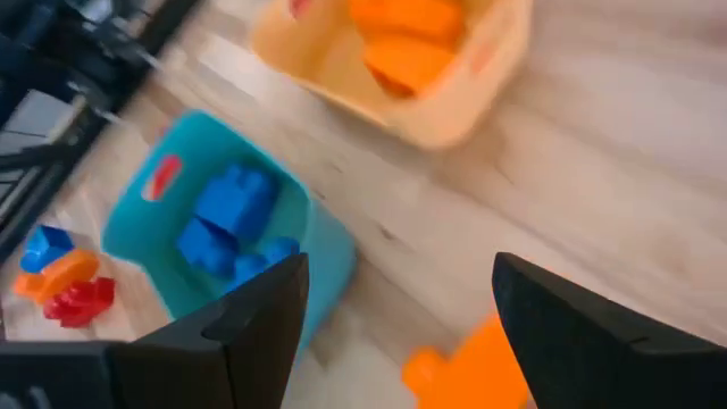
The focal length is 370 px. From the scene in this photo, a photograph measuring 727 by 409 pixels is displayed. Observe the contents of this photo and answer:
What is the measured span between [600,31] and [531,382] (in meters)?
0.26

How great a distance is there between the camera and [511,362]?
17.5 cm

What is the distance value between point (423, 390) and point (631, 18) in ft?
0.88

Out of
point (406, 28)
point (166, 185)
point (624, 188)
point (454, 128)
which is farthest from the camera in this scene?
point (166, 185)

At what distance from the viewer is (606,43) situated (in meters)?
0.24

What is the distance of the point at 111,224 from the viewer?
31.0 cm

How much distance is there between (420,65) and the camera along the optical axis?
26.4 cm

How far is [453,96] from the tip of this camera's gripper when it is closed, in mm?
138

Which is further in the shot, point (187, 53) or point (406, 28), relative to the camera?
point (187, 53)

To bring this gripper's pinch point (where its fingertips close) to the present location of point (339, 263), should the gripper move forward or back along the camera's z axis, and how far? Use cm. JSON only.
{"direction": "forward", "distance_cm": 13.2}

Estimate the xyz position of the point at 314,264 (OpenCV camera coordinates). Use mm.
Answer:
(-32, 33, 212)

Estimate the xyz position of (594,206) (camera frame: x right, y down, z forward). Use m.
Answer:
(0.133, 0.000, 0.213)

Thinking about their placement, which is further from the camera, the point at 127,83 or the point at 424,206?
the point at 127,83

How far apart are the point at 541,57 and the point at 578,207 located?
117mm

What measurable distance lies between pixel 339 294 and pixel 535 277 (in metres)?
0.19

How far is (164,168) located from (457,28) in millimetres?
276

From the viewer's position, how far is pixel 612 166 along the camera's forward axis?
0.706 ft

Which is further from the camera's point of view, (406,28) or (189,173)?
(189,173)

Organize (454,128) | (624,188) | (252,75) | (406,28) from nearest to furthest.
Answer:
(624,188)
(454,128)
(406,28)
(252,75)

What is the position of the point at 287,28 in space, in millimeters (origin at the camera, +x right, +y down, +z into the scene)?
(-72, -159, 326)

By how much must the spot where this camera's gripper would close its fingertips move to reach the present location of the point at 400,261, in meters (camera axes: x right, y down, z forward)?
(0.012, 0.020, 0.148)

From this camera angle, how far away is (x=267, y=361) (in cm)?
7.4

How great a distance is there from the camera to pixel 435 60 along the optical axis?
0.852 ft

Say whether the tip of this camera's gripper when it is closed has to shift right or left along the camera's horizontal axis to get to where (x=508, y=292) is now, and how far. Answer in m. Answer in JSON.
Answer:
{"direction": "right", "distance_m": 0.026}

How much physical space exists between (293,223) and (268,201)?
0.102 ft

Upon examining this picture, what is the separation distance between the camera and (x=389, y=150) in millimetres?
298

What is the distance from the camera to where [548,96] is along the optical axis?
0.25 metres
